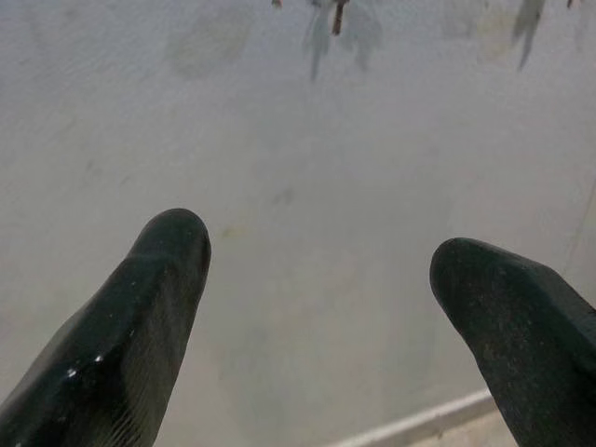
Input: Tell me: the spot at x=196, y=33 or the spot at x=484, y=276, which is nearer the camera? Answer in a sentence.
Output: Between the spot at x=196, y=33 and the spot at x=484, y=276, the lens is nearest to the spot at x=484, y=276.
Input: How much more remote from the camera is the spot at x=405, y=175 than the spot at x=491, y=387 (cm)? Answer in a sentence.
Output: The front-to-back separation from the spot at x=491, y=387 back to the spot at x=405, y=175 is 36.6 cm.
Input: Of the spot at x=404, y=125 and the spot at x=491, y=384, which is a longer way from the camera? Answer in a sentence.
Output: Checking the spot at x=404, y=125 against the spot at x=491, y=384, the farther from the camera turns out to be the spot at x=404, y=125.
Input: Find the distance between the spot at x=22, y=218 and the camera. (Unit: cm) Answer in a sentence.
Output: Judging by eye, the spot at x=22, y=218 is 35.1 cm from the camera.
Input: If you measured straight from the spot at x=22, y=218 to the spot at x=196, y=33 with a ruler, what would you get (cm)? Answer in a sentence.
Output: Taking depth into account, the spot at x=22, y=218 and the spot at x=196, y=33 are 23.4 cm apart.
